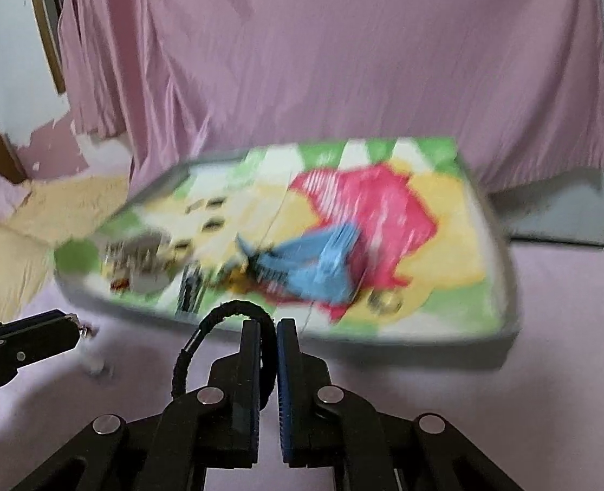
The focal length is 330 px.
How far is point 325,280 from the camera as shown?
0.639ft

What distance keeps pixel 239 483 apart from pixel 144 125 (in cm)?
111.4

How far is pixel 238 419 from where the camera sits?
7.3 cm

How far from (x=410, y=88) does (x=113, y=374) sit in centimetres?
91.0

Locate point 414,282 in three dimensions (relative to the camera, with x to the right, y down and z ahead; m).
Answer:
(0.079, 0.026, 0.223)

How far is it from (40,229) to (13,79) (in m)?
1.184

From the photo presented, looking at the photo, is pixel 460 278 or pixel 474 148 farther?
pixel 474 148

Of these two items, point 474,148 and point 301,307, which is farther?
point 474,148

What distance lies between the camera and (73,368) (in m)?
0.194

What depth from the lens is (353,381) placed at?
17.3 centimetres

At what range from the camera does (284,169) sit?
0.375 m

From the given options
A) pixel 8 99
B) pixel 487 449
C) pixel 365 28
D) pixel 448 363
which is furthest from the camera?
pixel 8 99

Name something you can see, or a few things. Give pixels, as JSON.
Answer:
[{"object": "black ring-shaped band", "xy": [206, 329]}]

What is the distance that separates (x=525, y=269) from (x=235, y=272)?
0.222m

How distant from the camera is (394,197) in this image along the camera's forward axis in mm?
314

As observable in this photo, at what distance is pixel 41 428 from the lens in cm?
15.0

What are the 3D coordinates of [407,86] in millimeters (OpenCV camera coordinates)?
(298, -426, 803)

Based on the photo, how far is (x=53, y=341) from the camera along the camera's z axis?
0.448ft
